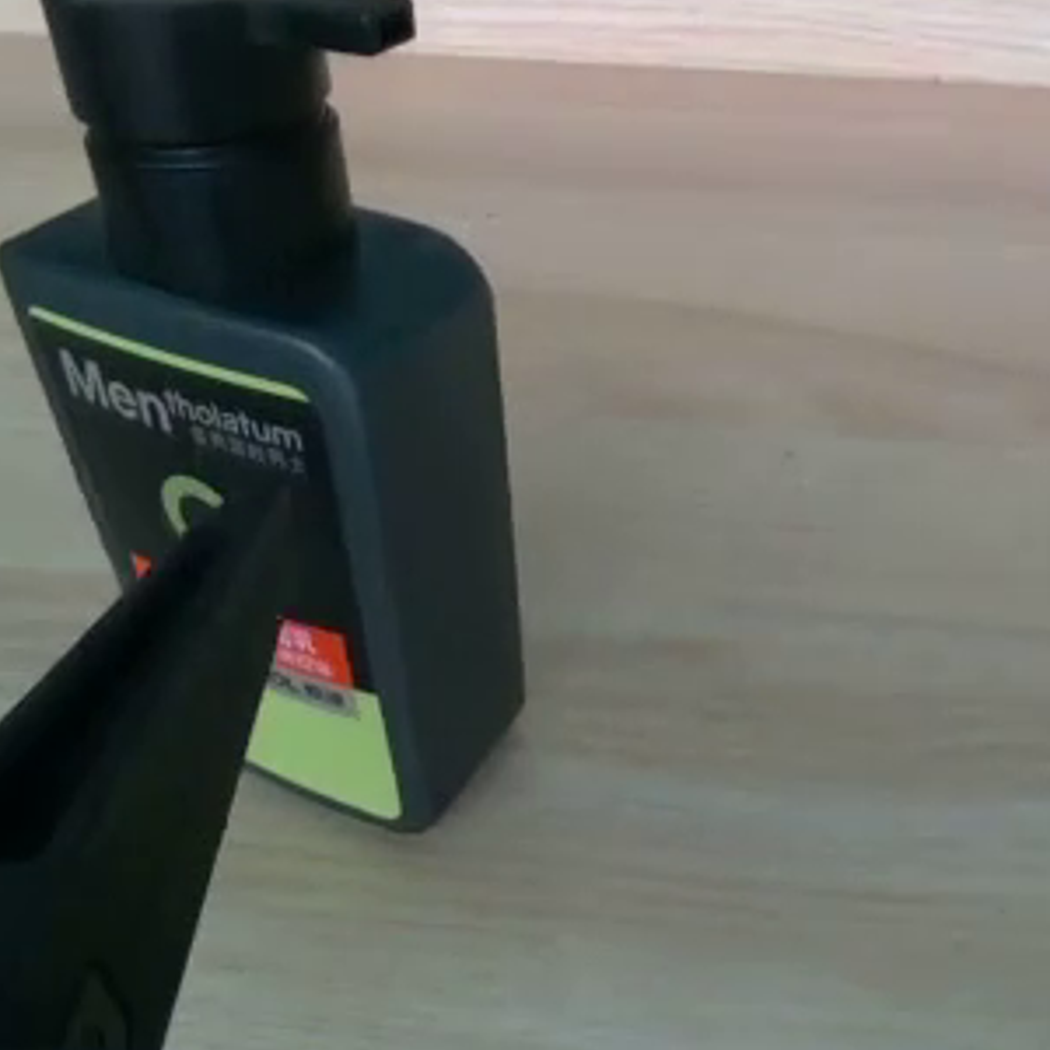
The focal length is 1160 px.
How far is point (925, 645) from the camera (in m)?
0.258
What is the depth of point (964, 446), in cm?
31.6
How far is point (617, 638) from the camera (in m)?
0.254
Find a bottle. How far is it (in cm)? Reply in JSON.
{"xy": [260, 320], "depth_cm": 15.0}
